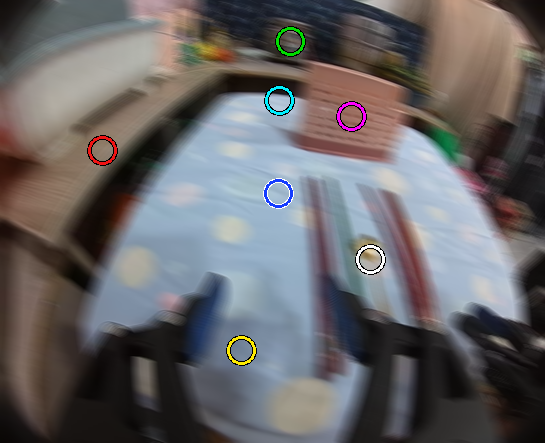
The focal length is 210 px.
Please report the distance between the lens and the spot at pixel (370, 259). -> 20.4 centimeters
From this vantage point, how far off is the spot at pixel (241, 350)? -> 13.9 centimeters
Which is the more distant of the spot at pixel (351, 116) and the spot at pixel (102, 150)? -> The spot at pixel (351, 116)
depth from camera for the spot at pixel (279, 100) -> 50.6 centimeters
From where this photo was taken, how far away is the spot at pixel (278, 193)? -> 25.5 centimeters
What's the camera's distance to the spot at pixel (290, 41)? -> 72.1 centimeters
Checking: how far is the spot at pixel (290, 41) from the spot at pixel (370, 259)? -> 103.1 centimeters
